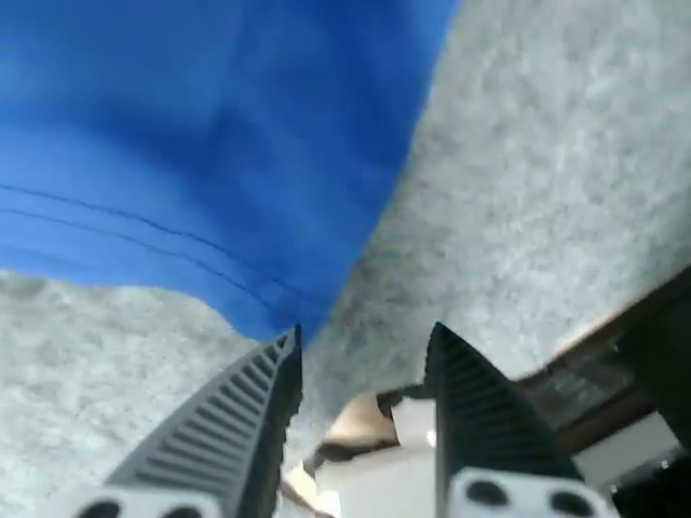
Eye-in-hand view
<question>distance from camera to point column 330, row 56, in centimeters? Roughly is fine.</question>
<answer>I'd estimate 10 centimeters.</answer>
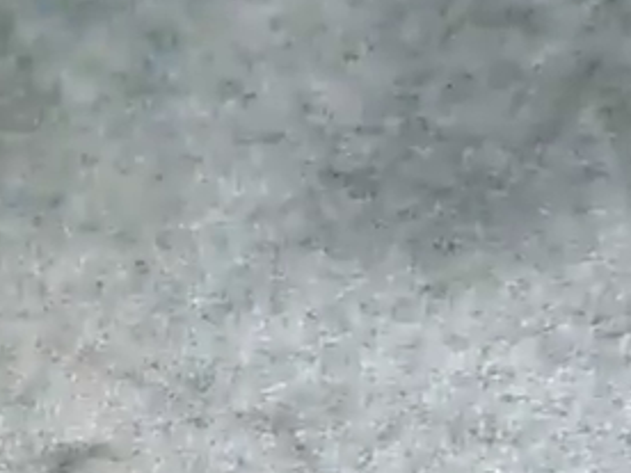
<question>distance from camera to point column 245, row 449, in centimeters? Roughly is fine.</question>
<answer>I'd estimate 17 centimeters.</answer>
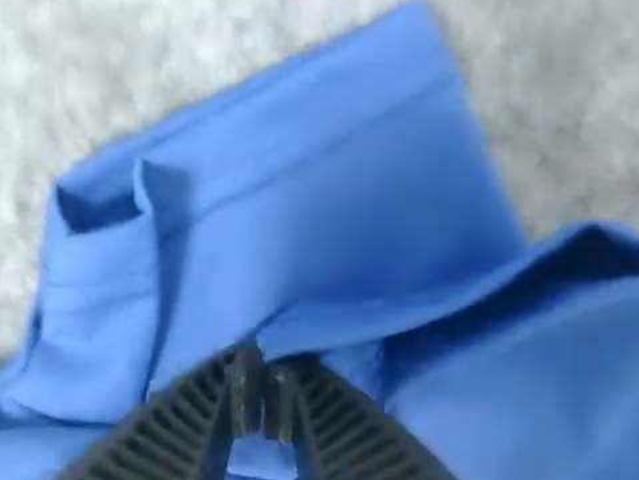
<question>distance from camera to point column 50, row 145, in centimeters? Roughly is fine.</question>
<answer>I'd estimate 14 centimeters.</answer>
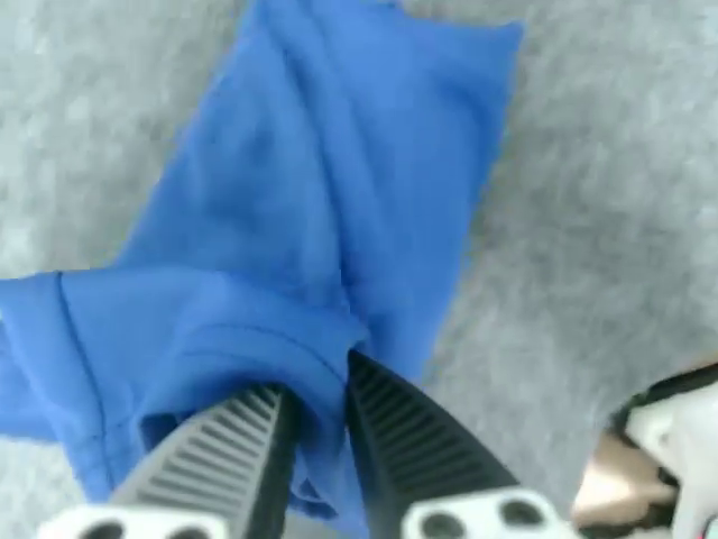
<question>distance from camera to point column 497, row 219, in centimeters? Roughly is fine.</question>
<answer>I'd estimate 16 centimeters.</answer>
